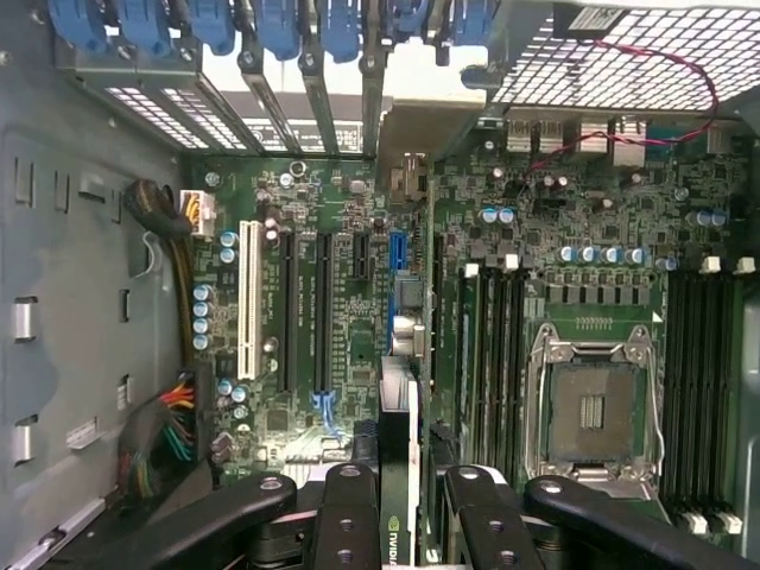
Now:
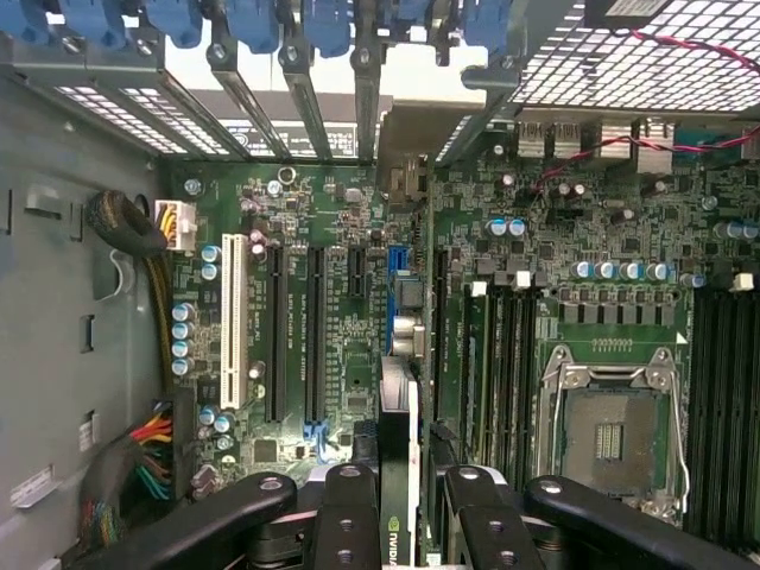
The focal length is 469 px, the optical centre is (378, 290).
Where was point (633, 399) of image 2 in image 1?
[613, 373]
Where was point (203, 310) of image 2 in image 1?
[221, 291]
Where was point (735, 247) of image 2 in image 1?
[706, 234]
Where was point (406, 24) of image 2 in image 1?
[406, 35]
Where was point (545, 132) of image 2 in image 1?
[531, 129]
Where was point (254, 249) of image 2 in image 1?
[268, 235]
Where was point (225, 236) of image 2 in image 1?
[242, 223]
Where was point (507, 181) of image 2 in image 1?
[497, 173]
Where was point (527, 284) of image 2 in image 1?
[516, 266]
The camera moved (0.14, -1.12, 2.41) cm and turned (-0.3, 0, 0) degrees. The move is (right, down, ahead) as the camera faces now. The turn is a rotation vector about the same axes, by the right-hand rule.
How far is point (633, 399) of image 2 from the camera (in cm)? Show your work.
Match in image 1: (613, 373)
Lens distortion: small
With the camera's turn undone = (613, 373) rotated by (0.3, 0, 0) degrees = (613, 370)
Shift in y = 370 − 399 = -29 px
Pixels from centre = 370 − 290 = 80 px
Depth = (focal length × move down − pixels from centre × move ahead) / shift = (469 × (-1.12) − 80 × 2.41) / (-29) = (-525.28 − 192.8) / (-29) = -718.08 / (-29) = 24.8 cm
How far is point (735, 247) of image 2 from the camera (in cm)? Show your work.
Match in image 1: (706, 234)
Lens distortion: small
With the camera's turn undone = (706, 234) rotated by (0.3, 0, 0) degrees = (706, 232)
Shift in x = 706 − 735 = -29 px
Pixels from centre = 706 − 378 = 328 px
Depth = (focal length × move right − pixels from centre × move ahead) / shift = (469 × 0.14 − 328 × 2.41) / (-29) = (65.66 − 790.48) / (-29) = -724.82 / (-29) = 25.0 cm
